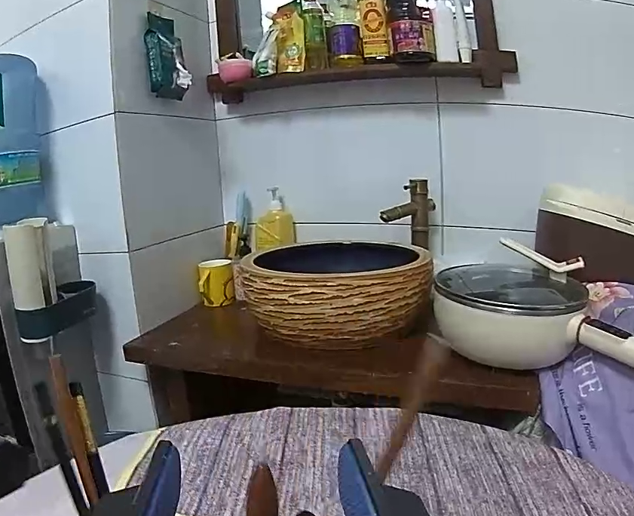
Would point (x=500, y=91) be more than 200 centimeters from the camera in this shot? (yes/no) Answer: No
